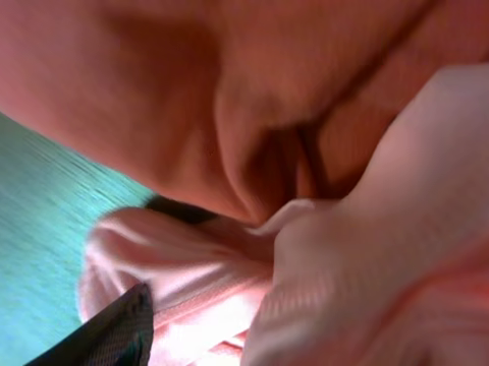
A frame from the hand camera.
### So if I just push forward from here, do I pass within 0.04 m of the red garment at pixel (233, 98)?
no

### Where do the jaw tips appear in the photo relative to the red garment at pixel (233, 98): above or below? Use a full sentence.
In the photo, the jaw tips are below the red garment at pixel (233, 98).

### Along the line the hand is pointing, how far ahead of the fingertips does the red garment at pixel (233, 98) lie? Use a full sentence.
Depth-wise, along the approach, the red garment at pixel (233, 98) lies in front of the fingers by 0.015 m.

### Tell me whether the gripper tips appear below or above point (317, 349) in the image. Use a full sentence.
The gripper tips appear above point (317, 349) in the image.

